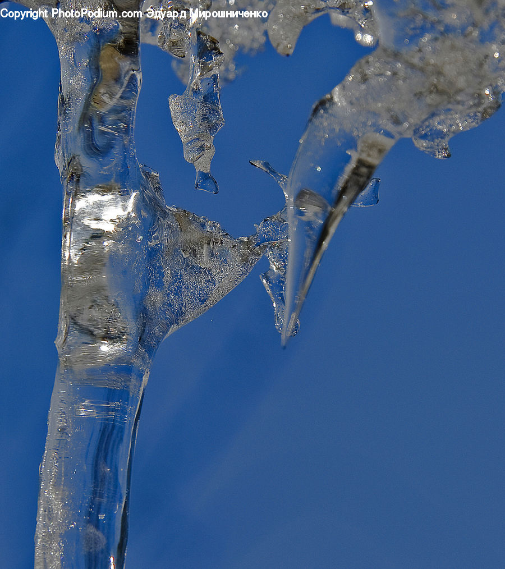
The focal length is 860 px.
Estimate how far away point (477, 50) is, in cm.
27.0
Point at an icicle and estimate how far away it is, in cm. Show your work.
Position in the image: (200, 110)
Endpoints: (198, 189), (202, 32)
Size in the image = sqrt((202 - 198)^2 + (189 - 32)^2) = 157 px
Actual size: about 5.8 cm
Depth = focal length * actual size / size in the image = 860 * 5.8 / 157 = 31.8 cm
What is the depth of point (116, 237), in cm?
28.1
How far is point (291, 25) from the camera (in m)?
0.342
